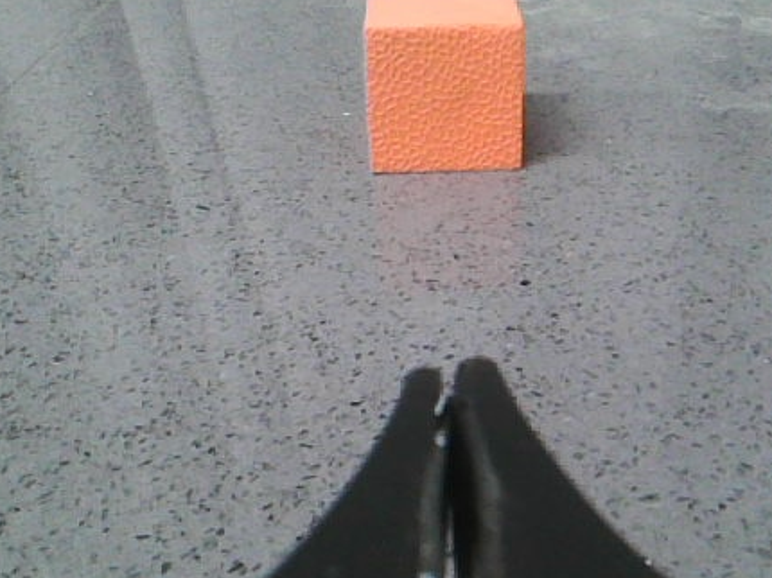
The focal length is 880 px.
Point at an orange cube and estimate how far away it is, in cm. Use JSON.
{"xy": [446, 78], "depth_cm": 33.0}
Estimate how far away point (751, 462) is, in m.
0.211
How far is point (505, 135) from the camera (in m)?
0.342
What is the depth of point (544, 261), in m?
0.290
